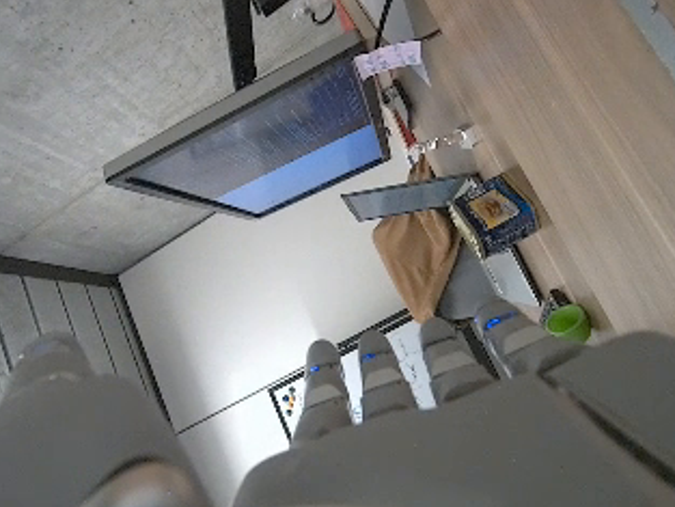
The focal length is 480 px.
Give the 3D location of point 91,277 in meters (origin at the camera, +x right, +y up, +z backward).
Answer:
(-1.263, -0.112, -2.303)

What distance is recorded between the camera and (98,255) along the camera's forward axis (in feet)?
7.308

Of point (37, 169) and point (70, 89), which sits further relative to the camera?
point (37, 169)

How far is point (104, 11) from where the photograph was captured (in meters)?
1.171

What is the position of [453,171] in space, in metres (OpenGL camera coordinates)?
(0.234, 0.153, -1.049)

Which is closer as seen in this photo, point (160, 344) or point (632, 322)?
point (632, 322)

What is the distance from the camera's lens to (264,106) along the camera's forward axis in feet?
2.014

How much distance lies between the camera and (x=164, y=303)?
244.7 centimetres

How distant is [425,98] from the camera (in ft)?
3.226

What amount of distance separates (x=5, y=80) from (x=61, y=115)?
208mm

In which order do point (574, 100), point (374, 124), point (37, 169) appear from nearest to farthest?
point (574, 100), point (374, 124), point (37, 169)

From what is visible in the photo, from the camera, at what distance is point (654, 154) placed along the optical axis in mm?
299

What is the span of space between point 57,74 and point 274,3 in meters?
0.898

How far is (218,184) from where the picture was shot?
0.829 m

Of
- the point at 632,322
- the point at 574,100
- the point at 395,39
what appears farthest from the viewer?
the point at 395,39

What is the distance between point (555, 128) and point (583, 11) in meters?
0.111

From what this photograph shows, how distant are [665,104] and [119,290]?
2.578 meters

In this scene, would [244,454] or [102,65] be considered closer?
[102,65]

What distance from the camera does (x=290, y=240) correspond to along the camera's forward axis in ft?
7.924

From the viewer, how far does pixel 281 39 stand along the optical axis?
1610 mm

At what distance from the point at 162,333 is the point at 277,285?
666 millimetres

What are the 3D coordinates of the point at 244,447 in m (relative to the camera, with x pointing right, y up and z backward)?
(-0.468, -0.890, -2.279)

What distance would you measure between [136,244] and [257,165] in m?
1.763
